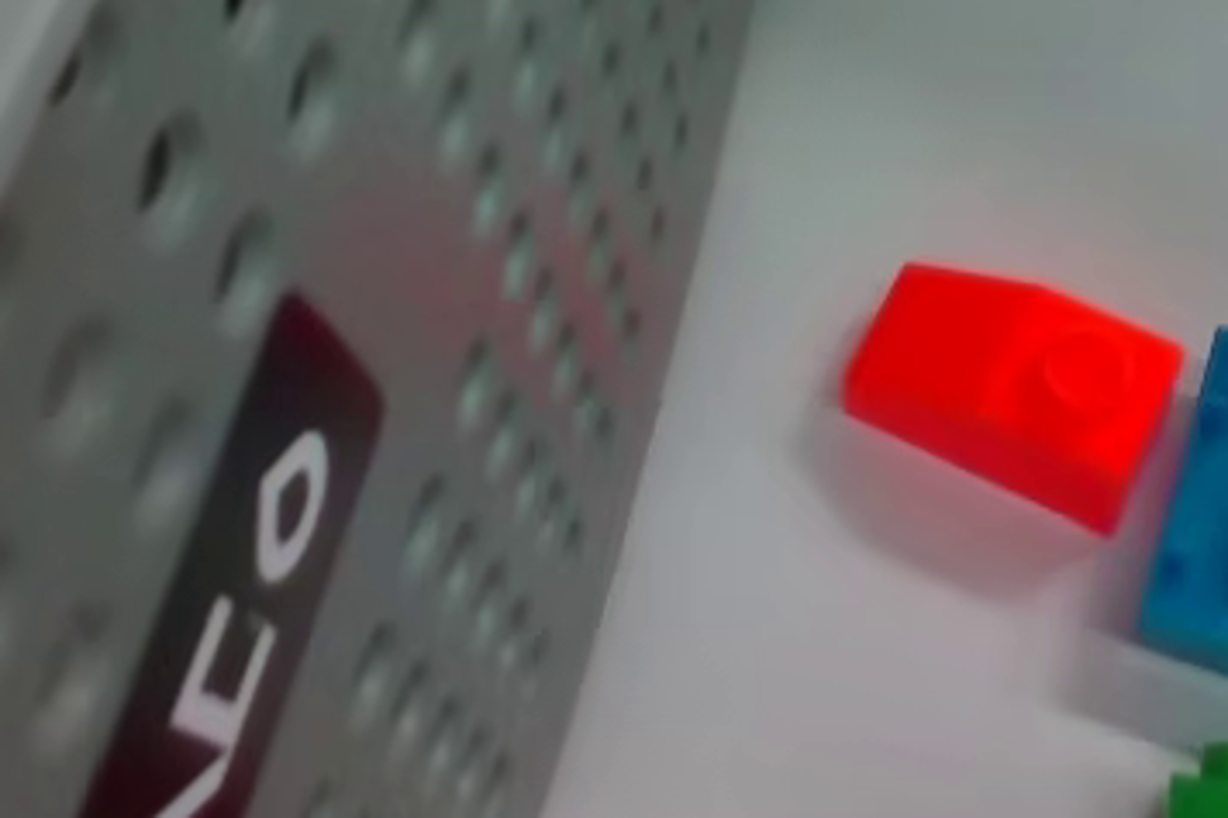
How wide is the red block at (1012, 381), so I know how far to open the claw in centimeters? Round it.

Maybe 2cm.

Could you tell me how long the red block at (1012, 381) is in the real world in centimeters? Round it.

About 3cm, I think.

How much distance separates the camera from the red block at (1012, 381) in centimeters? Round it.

Approximately 21cm.

